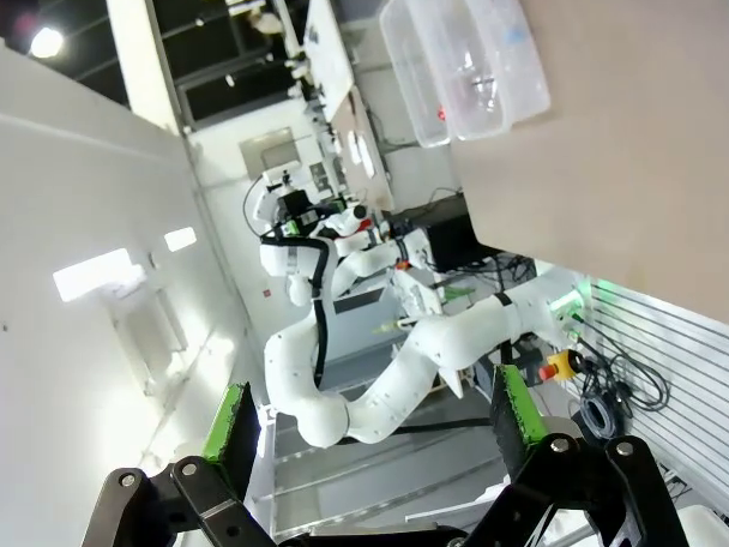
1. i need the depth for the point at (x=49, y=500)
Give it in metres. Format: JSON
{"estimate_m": 1.401}
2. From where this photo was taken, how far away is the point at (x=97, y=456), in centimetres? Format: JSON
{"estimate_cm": 186.1}
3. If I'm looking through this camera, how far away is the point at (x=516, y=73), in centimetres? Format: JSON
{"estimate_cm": 61.9}
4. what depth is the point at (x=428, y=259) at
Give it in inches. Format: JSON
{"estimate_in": 83.6}
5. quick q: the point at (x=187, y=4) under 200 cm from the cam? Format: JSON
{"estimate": false}
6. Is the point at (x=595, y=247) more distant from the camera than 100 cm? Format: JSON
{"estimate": false}
